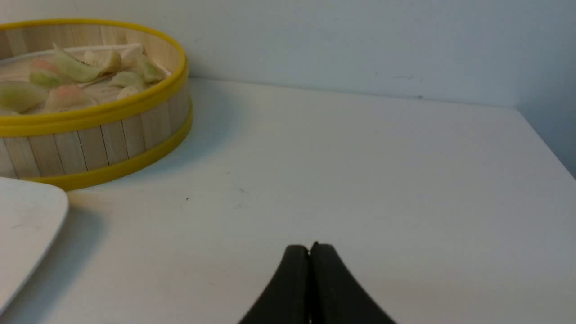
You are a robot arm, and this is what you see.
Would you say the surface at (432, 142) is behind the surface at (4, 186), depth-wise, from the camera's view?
Yes.
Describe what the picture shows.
A mostly empty pale tabletop has a yellow-rimmed round basket holding pale, leafy-looking items at the upper left, part of a white plate-like object at the left edge, and a dark gripper at the bottom.
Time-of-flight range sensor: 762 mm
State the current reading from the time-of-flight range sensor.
762 mm
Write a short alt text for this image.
Yellow-rimmed basket and white plate-like object on a pale table
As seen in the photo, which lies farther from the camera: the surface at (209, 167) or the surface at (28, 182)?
The surface at (209, 167).
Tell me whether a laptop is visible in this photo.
No, there isn't one.
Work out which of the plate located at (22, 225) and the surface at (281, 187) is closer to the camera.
The plate located at (22, 225).
